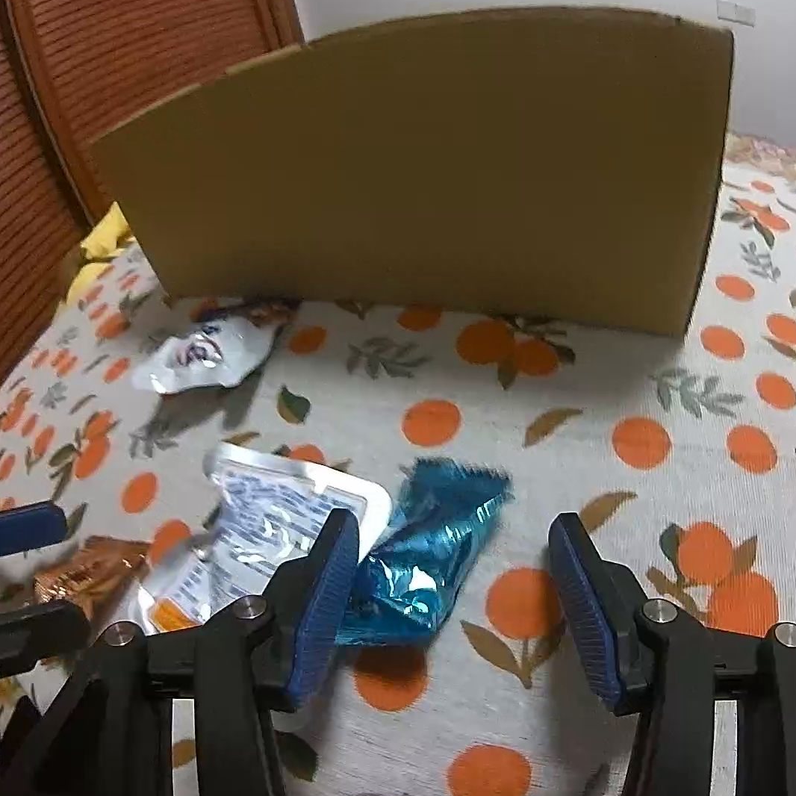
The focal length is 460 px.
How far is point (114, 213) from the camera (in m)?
0.53
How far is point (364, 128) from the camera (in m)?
0.14
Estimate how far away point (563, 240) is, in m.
0.16
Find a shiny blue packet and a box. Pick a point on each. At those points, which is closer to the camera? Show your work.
Shiny blue packet: at (409, 579), depth ≈ 11.1 cm
Box: at (512, 160), depth ≈ 13.6 cm
Depths: 11.1 < 13.6
Closer to the camera: shiny blue packet
